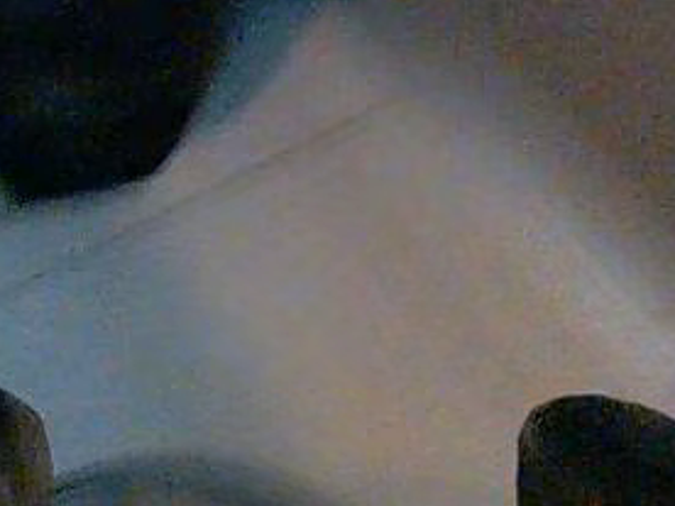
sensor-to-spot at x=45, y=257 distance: 83.9 centimetres
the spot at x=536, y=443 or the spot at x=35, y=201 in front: The spot at x=536, y=443
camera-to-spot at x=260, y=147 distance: 90.2 centimetres
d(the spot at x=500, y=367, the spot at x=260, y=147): 28.4 centimetres
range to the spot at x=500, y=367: 81.2 centimetres
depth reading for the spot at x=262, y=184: 88.5 centimetres
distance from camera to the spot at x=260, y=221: 86.8 centimetres
